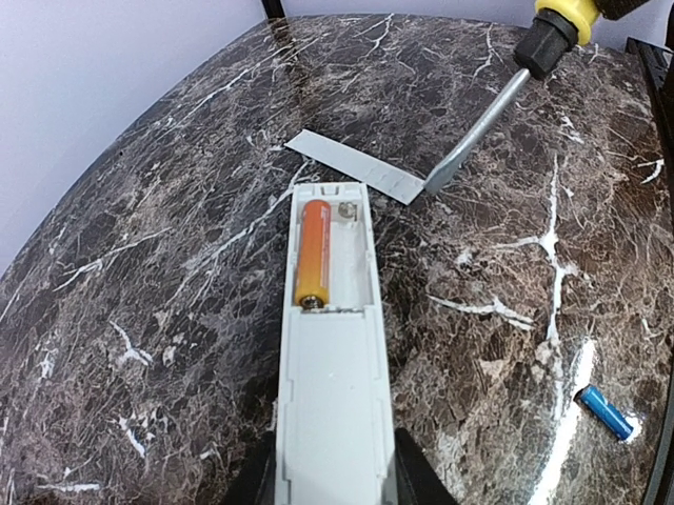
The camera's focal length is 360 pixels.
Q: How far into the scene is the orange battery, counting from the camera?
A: 11.5 cm.
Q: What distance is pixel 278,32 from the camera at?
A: 58.0 cm.
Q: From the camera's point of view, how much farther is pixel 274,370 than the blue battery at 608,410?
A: 7.5 cm.
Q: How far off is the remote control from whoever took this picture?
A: 9.3 cm.
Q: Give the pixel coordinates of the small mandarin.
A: No small mandarin in this image.
